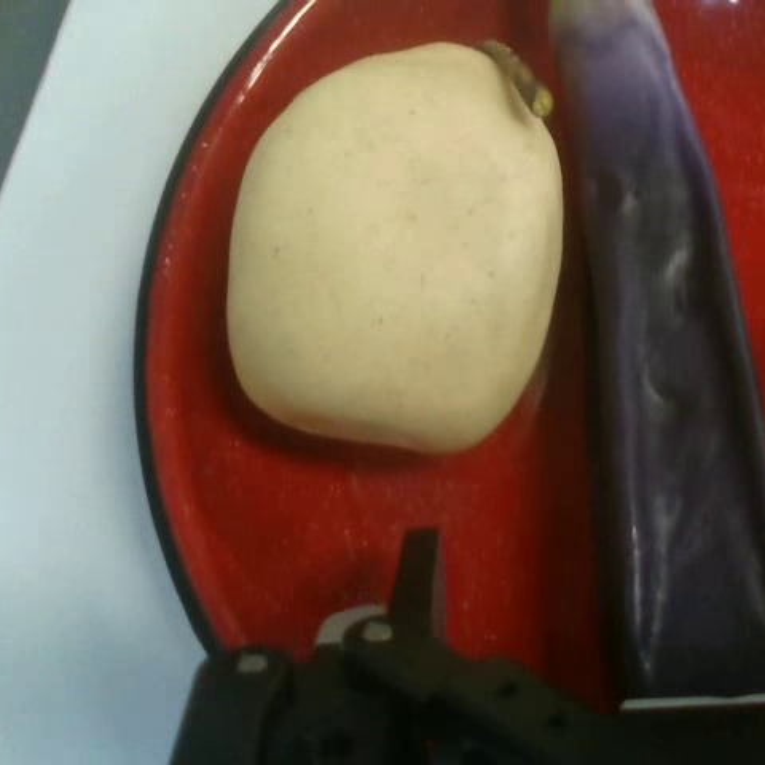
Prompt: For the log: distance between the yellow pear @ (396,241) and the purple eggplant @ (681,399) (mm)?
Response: approx 67mm

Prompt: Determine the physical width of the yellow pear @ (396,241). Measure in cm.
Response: Close to 6.4cm.

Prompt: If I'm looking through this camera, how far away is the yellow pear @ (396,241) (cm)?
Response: Looks like 17.4cm.

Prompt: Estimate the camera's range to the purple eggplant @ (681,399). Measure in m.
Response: It's roughly 0.196m from the lens.

